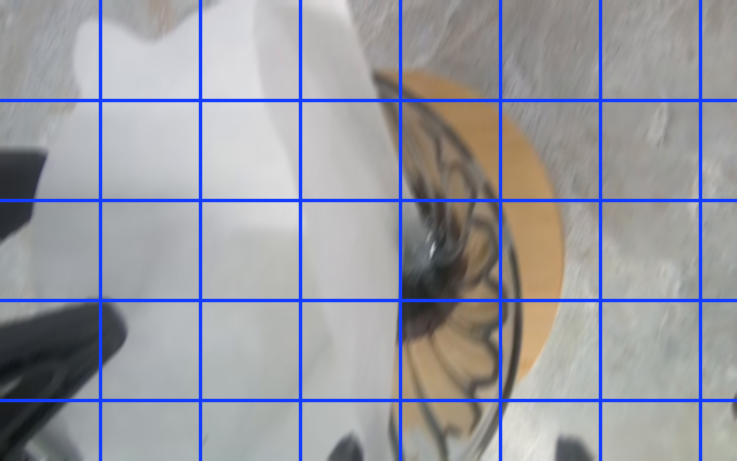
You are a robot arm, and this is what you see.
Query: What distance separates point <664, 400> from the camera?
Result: 24.2 cm
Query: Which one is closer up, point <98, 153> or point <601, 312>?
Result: point <98, 153>
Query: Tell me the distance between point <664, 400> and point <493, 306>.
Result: 18.7 cm
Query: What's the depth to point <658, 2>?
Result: 21.5 cm
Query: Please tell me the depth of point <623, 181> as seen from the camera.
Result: 23.5 cm
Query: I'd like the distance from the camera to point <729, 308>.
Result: 22.1 cm
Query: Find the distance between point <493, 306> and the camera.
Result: 11.7 cm
